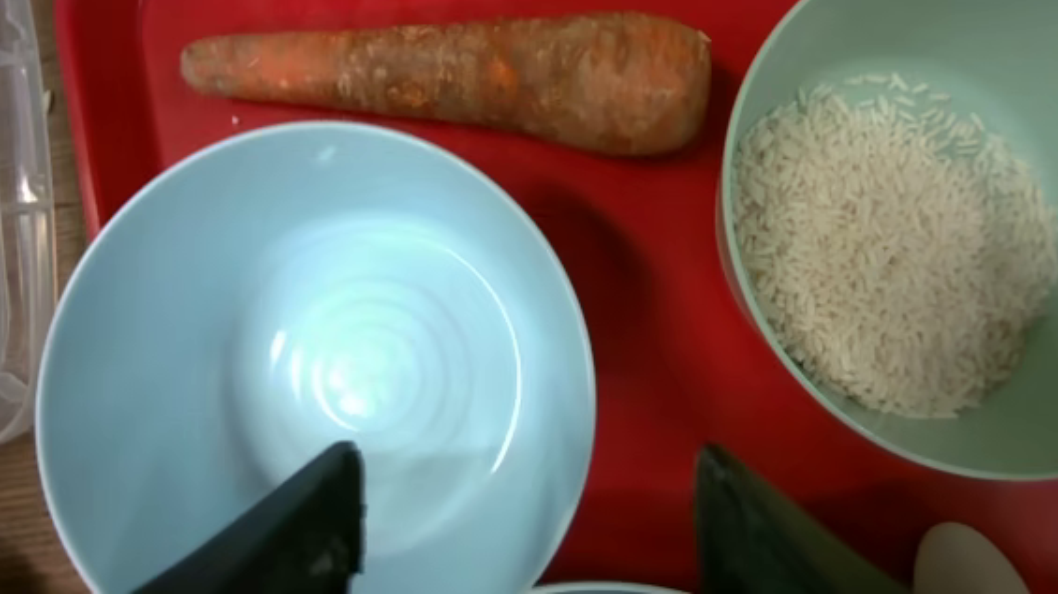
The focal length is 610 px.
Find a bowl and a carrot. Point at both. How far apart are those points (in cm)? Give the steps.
Bowl: at (317, 300), depth ~ 17.5 cm
Carrot: at (592, 81), depth ~ 14.6 cm
Difference in the image plane ~ 9.4 cm
Depth difference = 17.5 - 14.6 = 2.9 cm
Total distance = sqrt(difference in the image plane**2 + depth difference**2) = sqrt(9.4**2 + 2.9**2) = 9.8 cm
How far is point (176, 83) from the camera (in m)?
0.184
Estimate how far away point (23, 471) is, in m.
0.178
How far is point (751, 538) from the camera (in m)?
0.071
